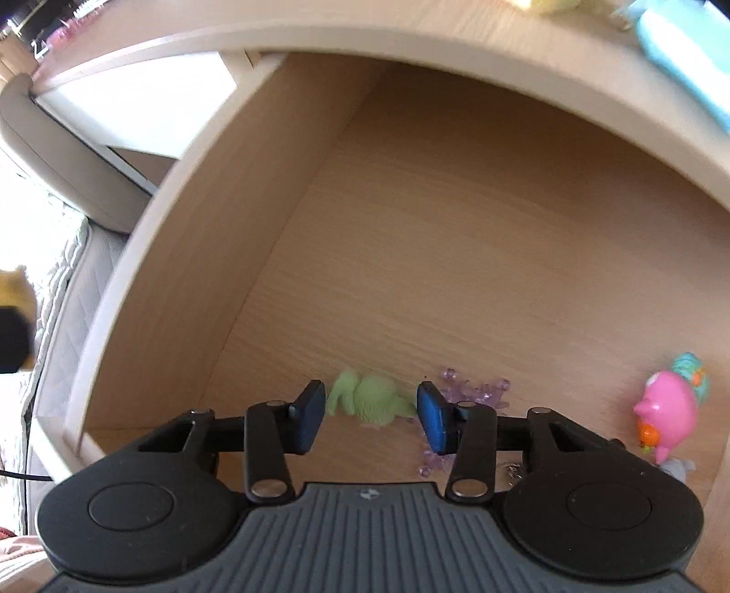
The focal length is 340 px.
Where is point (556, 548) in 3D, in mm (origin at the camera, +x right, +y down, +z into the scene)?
(27, 36, 36)

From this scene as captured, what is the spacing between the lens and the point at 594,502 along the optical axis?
0.043 meters

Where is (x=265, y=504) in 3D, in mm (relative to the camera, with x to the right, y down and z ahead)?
(-19, 34, 49)

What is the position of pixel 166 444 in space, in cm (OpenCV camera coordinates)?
(-5.2, 3.4, 6.8)

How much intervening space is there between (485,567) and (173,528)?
0.047 m

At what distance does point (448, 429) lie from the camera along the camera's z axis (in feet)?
0.316

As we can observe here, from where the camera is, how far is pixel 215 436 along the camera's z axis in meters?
0.076

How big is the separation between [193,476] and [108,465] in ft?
0.068

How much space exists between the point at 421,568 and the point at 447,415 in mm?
64

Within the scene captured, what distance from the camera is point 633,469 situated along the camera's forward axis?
0.049 m

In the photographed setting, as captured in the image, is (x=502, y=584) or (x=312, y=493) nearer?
(x=502, y=584)

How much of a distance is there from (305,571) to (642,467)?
6.7 centimetres

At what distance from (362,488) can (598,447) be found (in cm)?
5.5

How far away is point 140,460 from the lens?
0.053 m

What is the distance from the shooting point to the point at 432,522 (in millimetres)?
46

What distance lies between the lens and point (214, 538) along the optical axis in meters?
0.038

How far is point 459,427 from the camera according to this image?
0.096m

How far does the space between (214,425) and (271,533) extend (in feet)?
0.154

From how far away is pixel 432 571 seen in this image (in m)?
0.036
